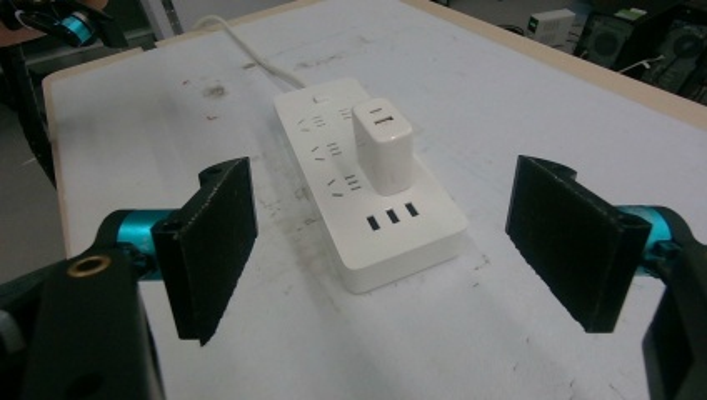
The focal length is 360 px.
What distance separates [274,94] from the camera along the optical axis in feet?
1.351

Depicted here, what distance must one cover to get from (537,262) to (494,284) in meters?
0.143

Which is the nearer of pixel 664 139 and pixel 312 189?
pixel 312 189

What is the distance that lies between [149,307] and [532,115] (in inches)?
14.37

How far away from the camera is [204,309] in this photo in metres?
0.080

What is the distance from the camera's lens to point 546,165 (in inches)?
3.91

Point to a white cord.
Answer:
(250, 54)

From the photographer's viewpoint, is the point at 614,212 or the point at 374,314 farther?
the point at 374,314

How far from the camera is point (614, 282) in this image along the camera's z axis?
3.01 inches

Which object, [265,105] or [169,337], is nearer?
[169,337]

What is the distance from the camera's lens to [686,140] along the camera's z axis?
0.313m

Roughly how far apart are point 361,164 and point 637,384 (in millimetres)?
206

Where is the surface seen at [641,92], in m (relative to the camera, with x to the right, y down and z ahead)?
(0.297, -0.111, 0.371)

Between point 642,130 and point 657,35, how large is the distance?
1356mm

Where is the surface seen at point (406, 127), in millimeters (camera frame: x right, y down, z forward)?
(33, -45, 226)

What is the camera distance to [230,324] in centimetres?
22.7

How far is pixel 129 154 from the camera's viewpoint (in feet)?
1.166

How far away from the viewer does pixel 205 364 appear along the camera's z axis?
8.30 inches
